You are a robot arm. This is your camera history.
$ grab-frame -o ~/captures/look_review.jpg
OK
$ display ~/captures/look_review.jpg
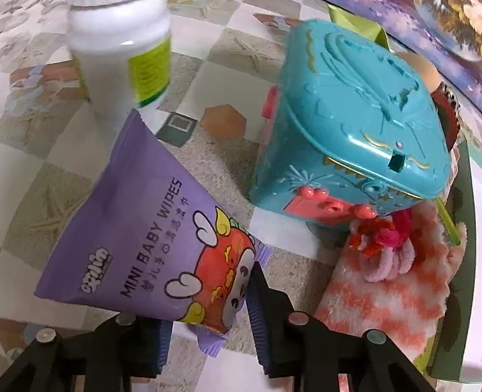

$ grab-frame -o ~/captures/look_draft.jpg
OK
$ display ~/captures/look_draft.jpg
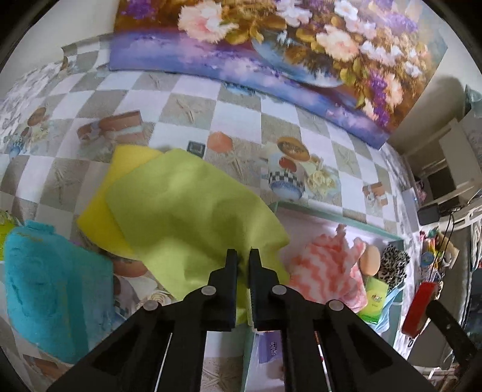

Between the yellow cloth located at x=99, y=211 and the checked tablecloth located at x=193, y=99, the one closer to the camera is the yellow cloth.
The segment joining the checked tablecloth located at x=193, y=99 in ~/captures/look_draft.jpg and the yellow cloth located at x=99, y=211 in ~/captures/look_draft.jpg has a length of 7 inches.
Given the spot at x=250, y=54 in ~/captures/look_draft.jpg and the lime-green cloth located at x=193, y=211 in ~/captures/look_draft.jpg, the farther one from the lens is the spot at x=250, y=54 in ~/captures/look_draft.jpg.
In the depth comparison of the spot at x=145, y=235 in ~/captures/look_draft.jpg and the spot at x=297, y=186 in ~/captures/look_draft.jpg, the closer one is the spot at x=145, y=235 in ~/captures/look_draft.jpg.
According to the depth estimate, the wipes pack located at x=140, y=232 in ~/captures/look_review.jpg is 3 inches from the camera.
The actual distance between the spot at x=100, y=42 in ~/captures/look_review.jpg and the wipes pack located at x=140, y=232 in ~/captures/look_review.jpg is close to 4 inches.
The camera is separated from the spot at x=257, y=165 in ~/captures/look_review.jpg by 6 inches.
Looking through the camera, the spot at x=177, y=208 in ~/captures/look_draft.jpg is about 6 inches away.
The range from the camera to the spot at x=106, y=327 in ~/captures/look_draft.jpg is 4 inches.
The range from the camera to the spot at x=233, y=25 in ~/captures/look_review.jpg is 9 inches.
